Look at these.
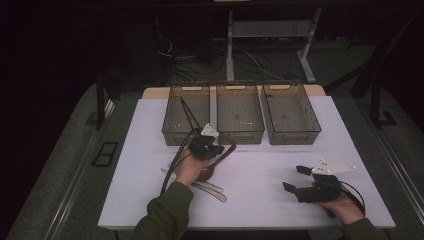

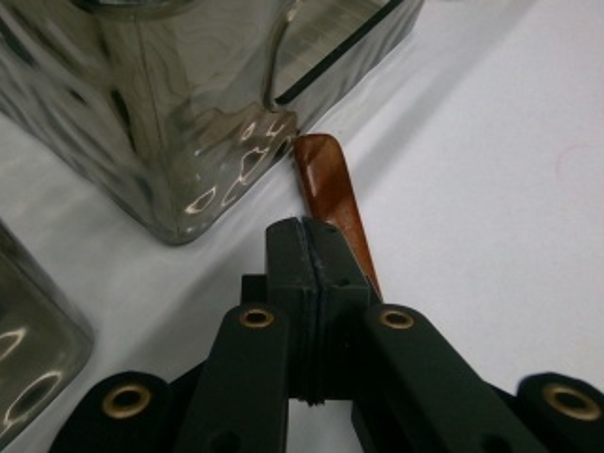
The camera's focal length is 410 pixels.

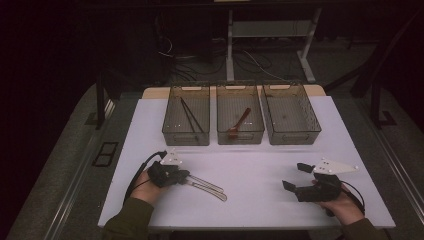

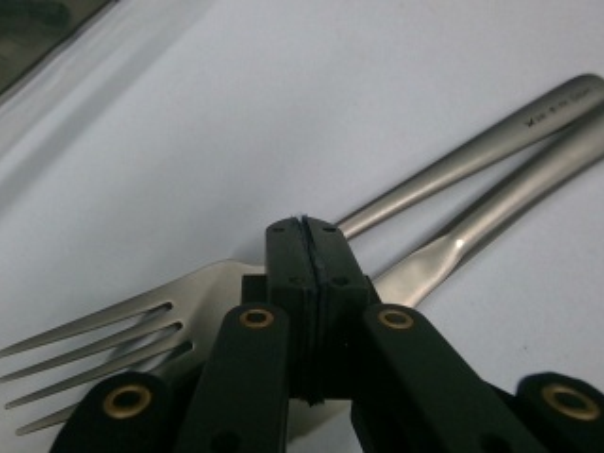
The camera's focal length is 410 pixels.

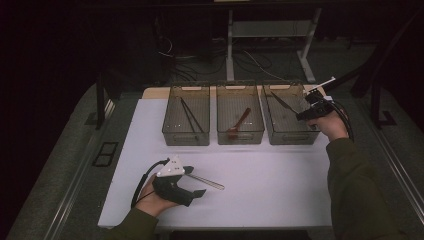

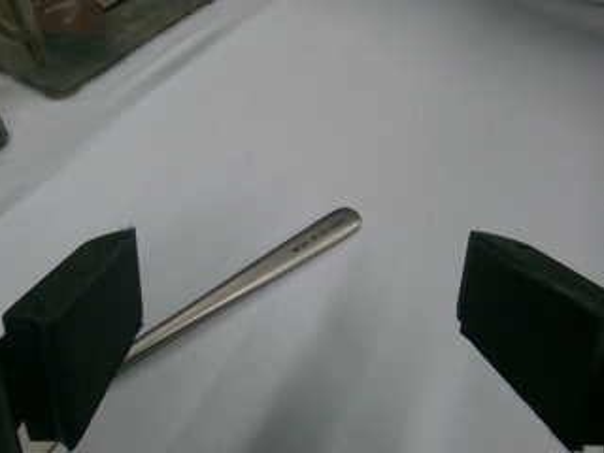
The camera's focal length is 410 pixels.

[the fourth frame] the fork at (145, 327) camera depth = 4.0in
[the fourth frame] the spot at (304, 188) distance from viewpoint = 4.9in
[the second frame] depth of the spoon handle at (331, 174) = 5.3in
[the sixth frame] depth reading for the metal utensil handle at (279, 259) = 6.5in
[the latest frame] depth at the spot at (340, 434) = 5.2in
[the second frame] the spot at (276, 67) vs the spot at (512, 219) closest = the spot at (276, 67)
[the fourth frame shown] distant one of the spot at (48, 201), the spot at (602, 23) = the spot at (602, 23)
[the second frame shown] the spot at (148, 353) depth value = 4.1in
